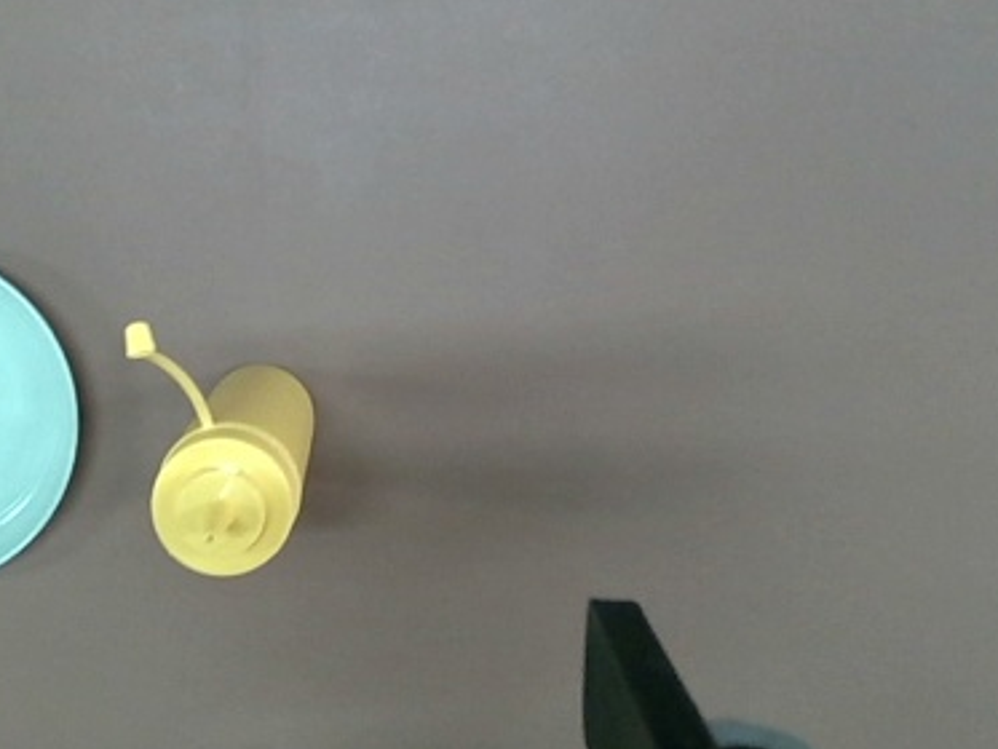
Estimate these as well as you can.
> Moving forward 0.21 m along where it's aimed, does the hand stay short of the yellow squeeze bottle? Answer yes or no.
Yes.
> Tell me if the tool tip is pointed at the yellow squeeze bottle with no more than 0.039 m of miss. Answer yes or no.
No.
